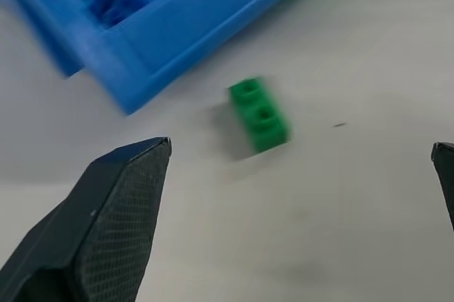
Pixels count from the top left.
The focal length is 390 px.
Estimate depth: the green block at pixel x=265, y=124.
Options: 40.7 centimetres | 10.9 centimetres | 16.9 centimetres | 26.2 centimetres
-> 16.9 centimetres
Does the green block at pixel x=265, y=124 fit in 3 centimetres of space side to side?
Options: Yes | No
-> Yes
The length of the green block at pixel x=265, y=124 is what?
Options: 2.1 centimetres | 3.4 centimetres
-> 3.4 centimetres
